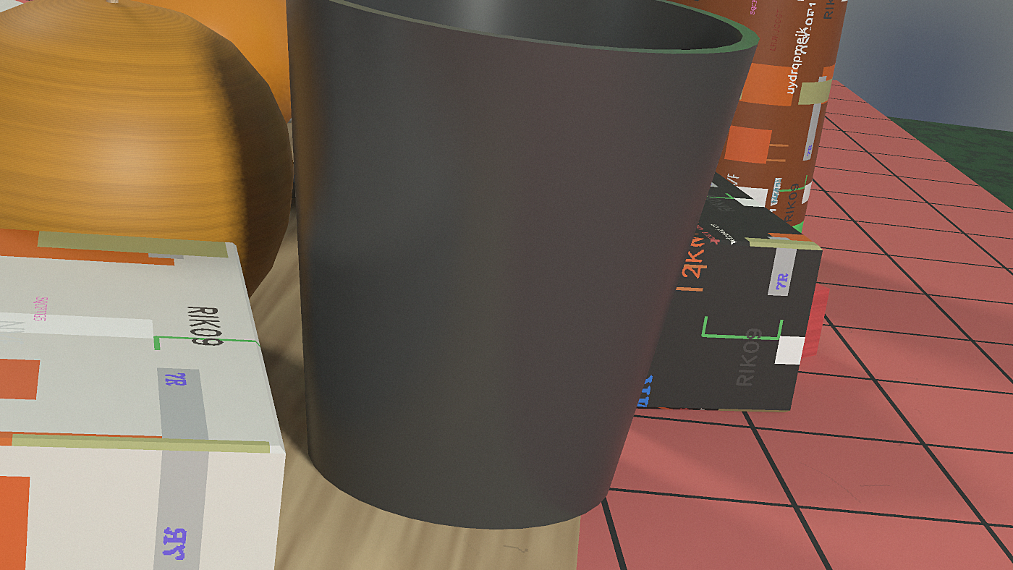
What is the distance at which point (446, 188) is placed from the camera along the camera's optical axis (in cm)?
26.3

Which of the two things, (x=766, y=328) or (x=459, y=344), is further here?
(x=766, y=328)

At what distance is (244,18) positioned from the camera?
1.537ft

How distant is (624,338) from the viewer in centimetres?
28.5

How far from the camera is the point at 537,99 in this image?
25.5cm

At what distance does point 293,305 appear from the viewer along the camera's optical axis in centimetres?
39.1

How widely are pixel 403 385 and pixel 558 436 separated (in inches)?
1.15

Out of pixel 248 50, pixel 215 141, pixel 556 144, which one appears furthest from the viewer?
pixel 248 50

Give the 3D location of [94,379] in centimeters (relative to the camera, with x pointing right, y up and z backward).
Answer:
(-6.0, -1.4, -23.5)

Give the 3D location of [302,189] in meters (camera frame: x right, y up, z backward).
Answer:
(-0.036, 0.017, -0.287)

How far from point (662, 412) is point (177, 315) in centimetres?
13.0

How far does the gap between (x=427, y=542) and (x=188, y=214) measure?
80 mm

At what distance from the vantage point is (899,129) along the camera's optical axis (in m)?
0.725

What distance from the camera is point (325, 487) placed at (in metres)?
0.298

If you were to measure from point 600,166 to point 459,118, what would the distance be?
24 millimetres

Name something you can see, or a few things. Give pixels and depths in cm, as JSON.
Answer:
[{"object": "cup", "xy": [495, 237], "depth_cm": 26.5}]

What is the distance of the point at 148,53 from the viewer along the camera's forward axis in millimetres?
312

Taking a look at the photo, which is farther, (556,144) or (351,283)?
(351,283)
